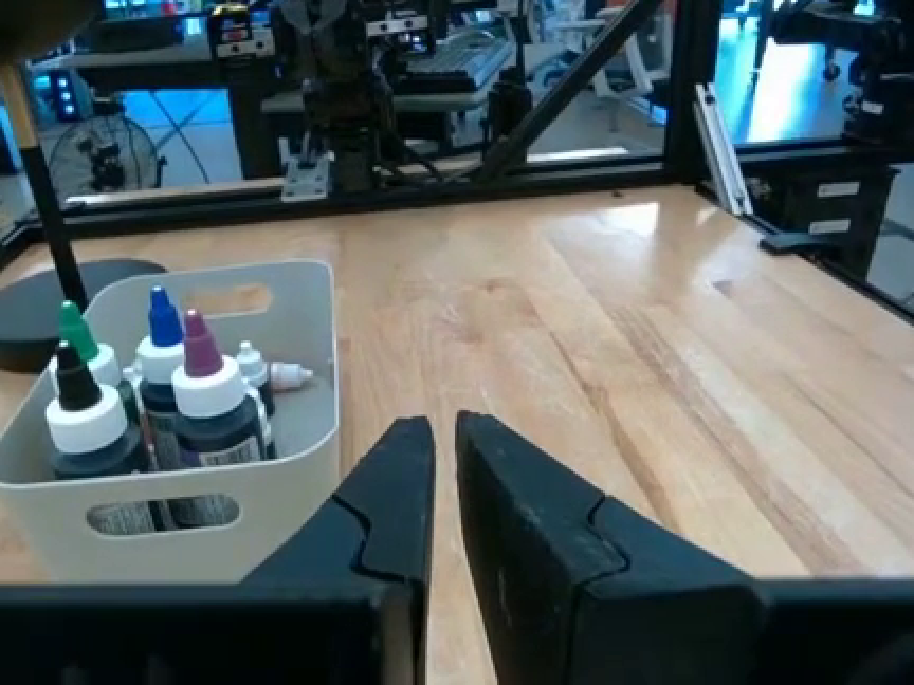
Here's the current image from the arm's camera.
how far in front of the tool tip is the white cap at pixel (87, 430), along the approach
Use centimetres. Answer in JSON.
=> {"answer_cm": 12.9}
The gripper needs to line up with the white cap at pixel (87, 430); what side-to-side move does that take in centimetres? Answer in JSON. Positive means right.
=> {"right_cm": -11.8}
